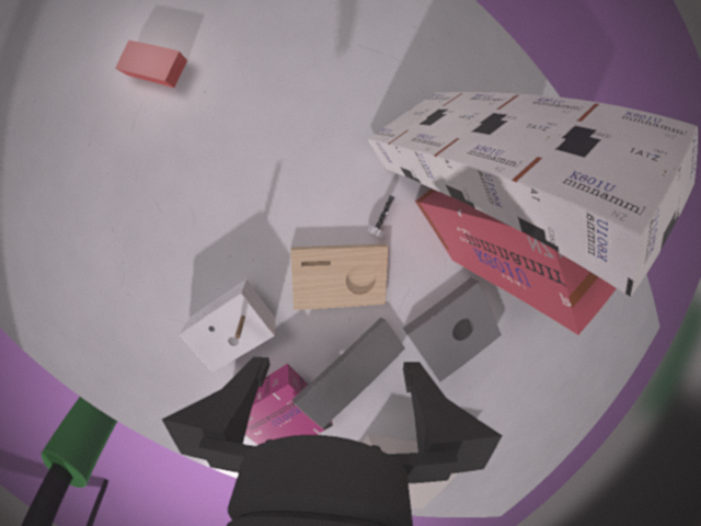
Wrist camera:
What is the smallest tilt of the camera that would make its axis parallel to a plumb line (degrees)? 20
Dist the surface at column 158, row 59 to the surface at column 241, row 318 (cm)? 21.3
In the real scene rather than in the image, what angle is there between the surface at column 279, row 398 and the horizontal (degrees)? 1
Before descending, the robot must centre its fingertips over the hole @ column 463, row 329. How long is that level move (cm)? 15.3
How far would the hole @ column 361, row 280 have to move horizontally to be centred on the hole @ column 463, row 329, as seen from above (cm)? 12.1
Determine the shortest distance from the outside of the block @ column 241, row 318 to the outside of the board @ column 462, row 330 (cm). 12.1
